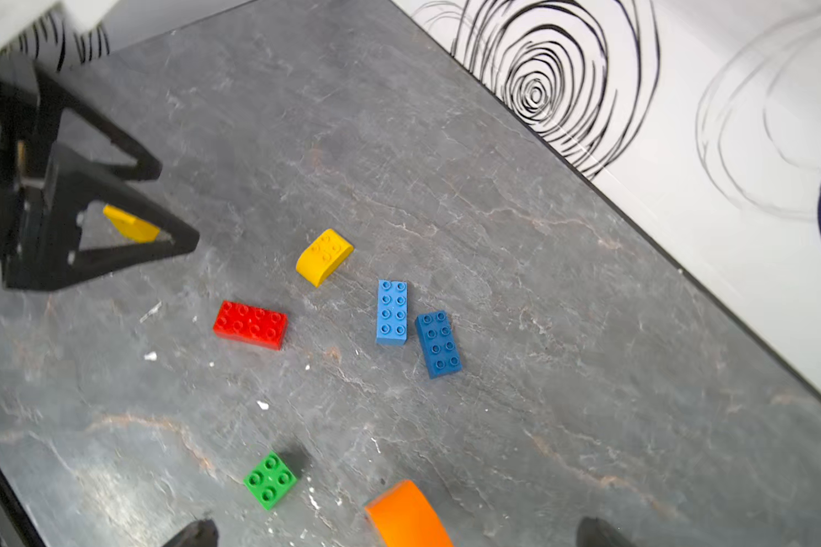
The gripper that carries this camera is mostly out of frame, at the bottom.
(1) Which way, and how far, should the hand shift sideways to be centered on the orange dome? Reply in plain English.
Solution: The left/right gap between the gripper fingers and the orange dome measures 0.8 cm to the right.
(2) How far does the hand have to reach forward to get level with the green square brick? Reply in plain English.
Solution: The fingertips would draw even with the green square brick after a forward move of 15.8 cm.
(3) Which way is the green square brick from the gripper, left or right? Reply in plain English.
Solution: To line up with the green square brick, the gripper must shift left.
